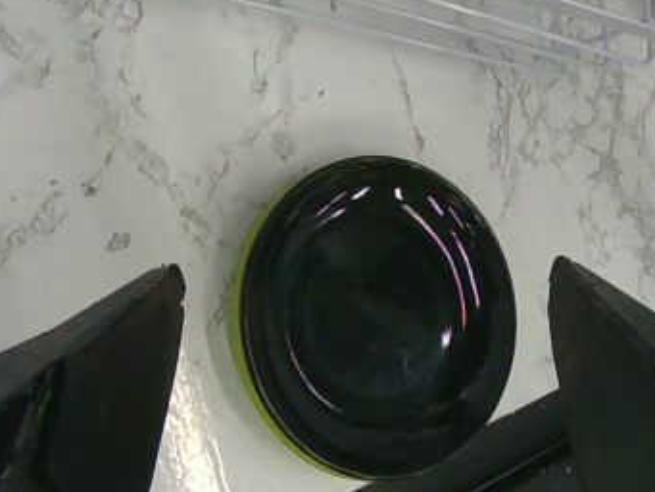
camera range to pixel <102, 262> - 0.321m
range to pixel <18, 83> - 0.314m
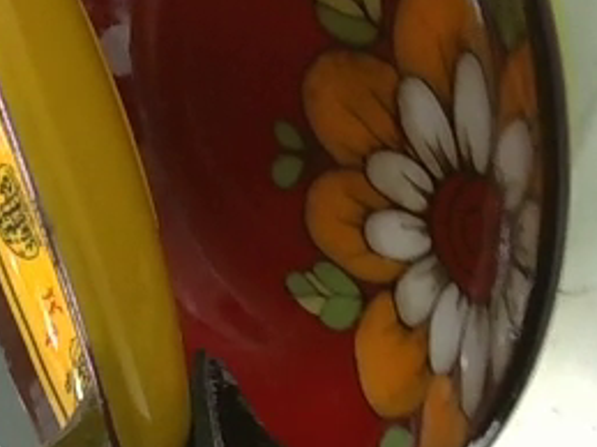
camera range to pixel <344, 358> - 0.163m
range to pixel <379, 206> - 0.148m
